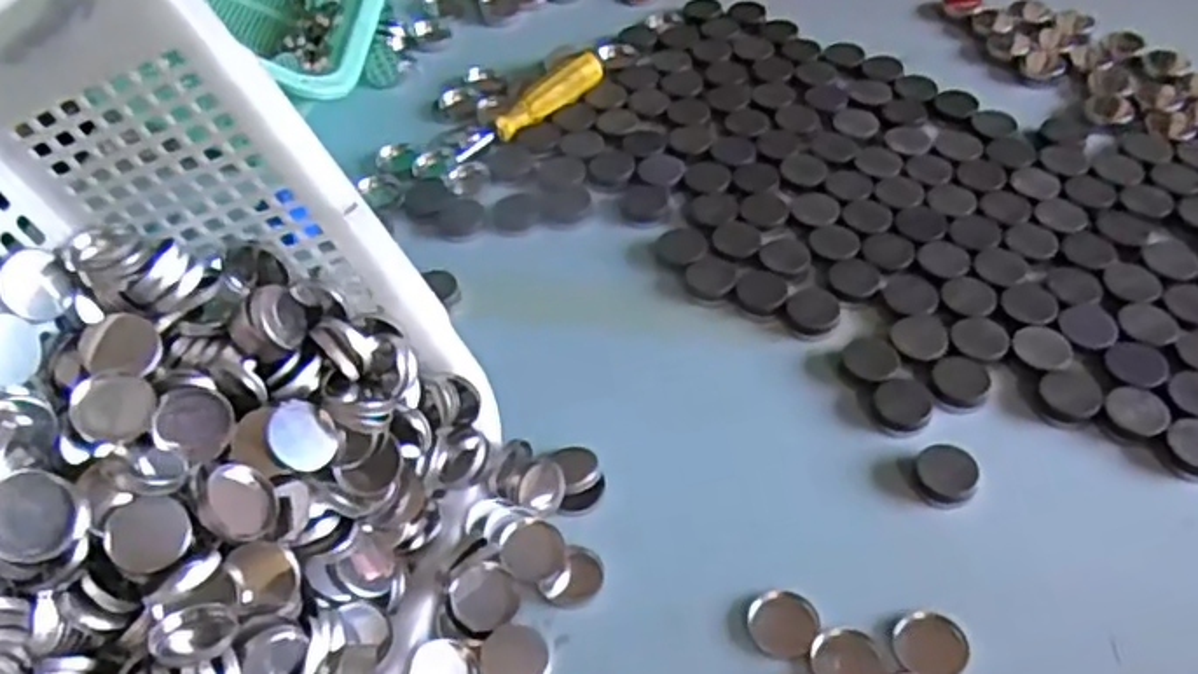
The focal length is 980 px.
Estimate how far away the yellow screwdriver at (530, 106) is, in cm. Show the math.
Opposite edges: (456, 162), (602, 56)
Real size across the line of sight ~ 14.0 cm
Size in the image = sqrt((602 - 456)**2 + (162 - 56)**2) = 180 px
Distance = focal length * real size / size in the image = 980 * 14.0 / 180 = 76.2 cm
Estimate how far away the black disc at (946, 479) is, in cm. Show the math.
Opposite edges: (912, 474), (980, 474)
Real size across the line of sight ~ 3.6 cm
Size in the image = 980 - 912 = 68 px
Distance = focal length * real size / size in the image = 980 * 3.6 / 68 = 51.9 cm
